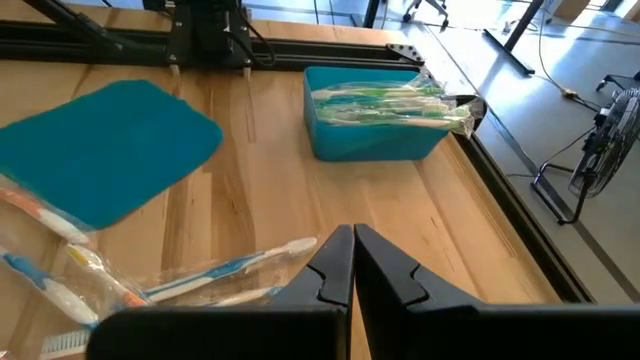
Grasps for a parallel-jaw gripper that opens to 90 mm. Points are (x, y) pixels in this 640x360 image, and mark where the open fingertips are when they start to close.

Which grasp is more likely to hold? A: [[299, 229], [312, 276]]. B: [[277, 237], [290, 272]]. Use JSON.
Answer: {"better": "B", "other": "off_balance"}

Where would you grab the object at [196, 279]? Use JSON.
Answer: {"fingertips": [[239, 247], [249, 281]]}

